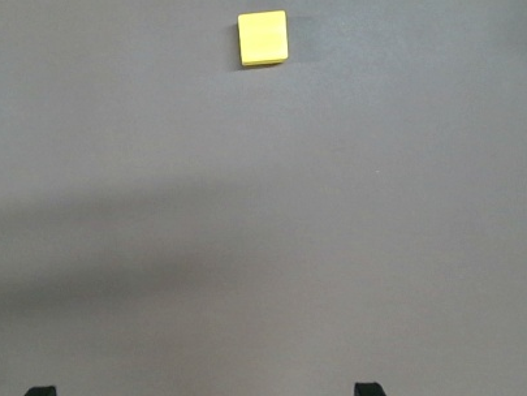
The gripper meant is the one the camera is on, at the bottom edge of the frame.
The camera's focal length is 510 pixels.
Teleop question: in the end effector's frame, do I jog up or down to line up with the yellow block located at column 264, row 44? Up
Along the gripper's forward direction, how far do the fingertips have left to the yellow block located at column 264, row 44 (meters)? 0.383 meters
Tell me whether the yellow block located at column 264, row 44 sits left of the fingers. Nope
